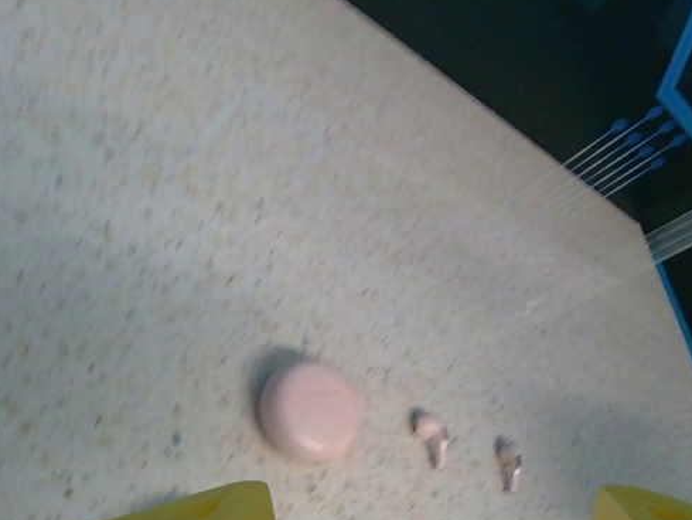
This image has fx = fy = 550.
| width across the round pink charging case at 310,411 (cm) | 5.0 |
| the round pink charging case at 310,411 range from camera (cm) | 24.7 |
